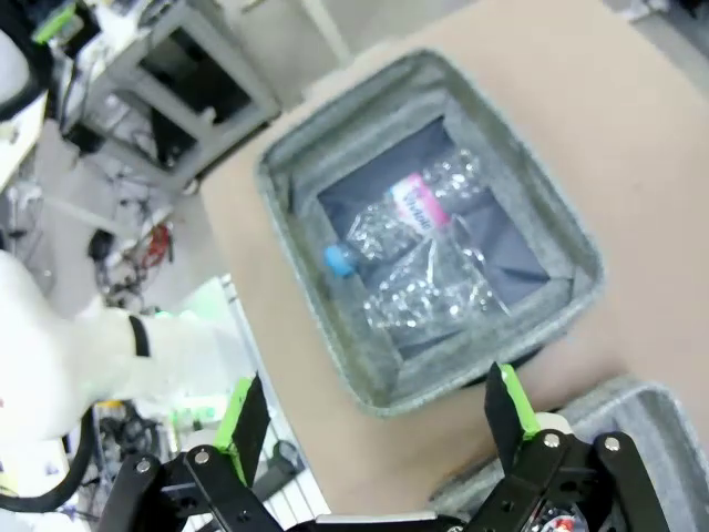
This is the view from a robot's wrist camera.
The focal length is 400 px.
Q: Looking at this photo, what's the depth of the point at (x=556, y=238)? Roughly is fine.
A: 33cm
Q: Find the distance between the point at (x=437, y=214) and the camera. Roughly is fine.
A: 39cm
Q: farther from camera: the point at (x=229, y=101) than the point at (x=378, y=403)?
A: yes
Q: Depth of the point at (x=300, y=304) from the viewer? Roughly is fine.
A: 42cm
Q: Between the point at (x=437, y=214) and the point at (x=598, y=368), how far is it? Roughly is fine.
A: 22cm
